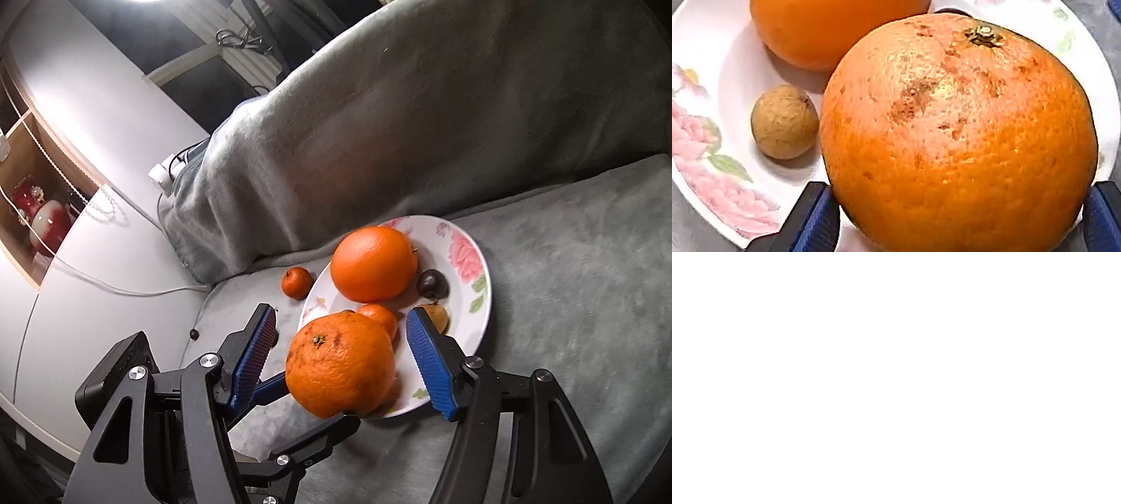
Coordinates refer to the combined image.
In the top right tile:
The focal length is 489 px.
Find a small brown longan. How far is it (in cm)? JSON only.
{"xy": [784, 122], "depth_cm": 15.5}
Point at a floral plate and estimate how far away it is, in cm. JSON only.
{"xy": [685, 92], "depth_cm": 15.3}
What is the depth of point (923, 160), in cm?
9.7
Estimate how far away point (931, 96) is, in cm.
10.2
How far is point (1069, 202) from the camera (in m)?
0.107
